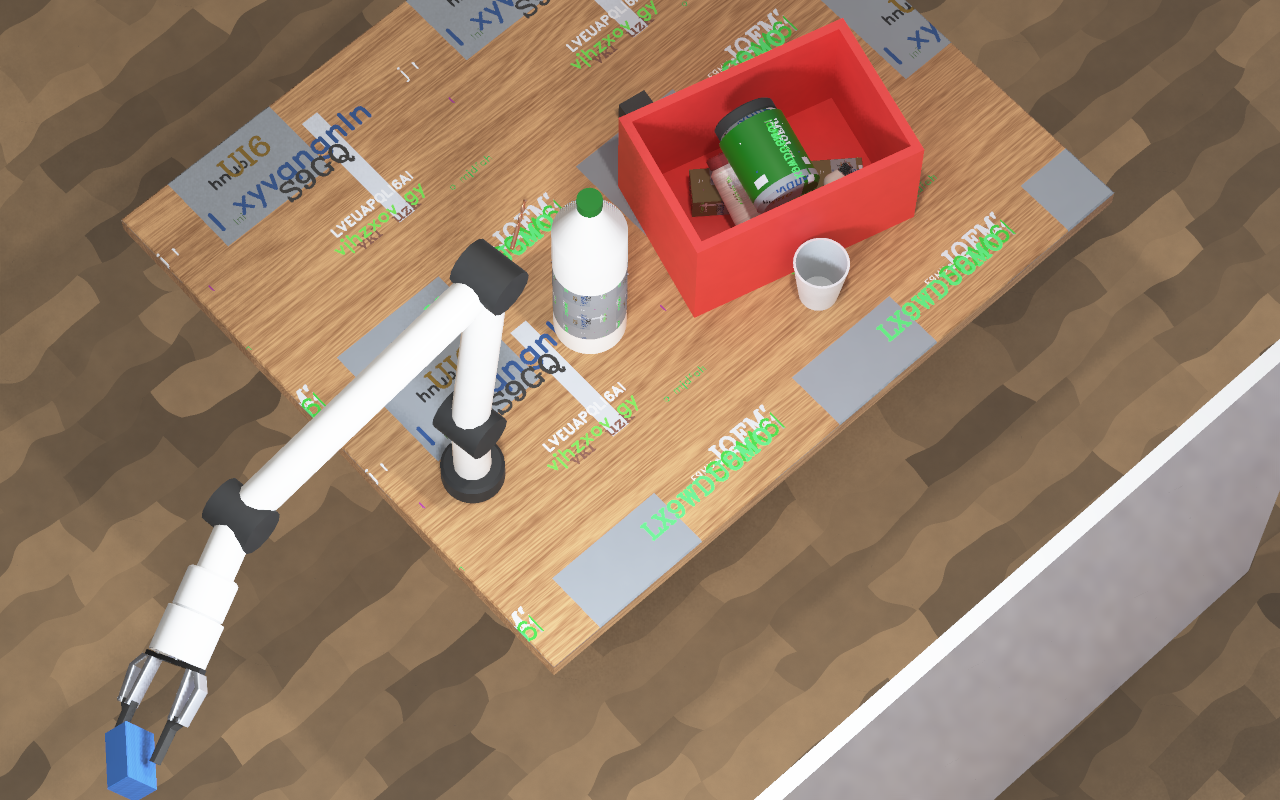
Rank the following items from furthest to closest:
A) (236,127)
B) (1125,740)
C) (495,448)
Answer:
1. (236,127)
2. (1125,740)
3. (495,448)

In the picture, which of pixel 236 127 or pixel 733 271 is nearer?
pixel 733 271

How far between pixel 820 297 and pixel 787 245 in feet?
0.241

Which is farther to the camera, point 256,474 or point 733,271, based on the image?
point 733,271

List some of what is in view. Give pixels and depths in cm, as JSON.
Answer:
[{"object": "bottle", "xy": [589, 273], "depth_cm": 455.0}, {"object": "cup", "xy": [820, 272], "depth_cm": 477.8}]

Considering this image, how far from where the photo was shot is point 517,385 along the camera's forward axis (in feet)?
15.502

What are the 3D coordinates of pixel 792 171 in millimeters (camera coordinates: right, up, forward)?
(178, 267, 4653)

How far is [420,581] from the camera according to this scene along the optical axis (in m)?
5.277

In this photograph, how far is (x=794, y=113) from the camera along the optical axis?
487.7 cm

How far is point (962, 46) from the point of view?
562.8 centimetres

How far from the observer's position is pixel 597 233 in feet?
14.787

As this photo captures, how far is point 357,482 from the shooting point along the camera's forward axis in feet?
17.508

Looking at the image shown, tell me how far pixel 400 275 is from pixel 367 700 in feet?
2.263

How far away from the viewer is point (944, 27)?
18.505 feet

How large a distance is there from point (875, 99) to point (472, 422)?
25.37 inches

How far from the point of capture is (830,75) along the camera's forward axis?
4.835 metres

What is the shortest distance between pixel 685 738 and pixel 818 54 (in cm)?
96.3

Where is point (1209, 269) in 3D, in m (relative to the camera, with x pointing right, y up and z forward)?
(0.783, 0.179, 5.483)
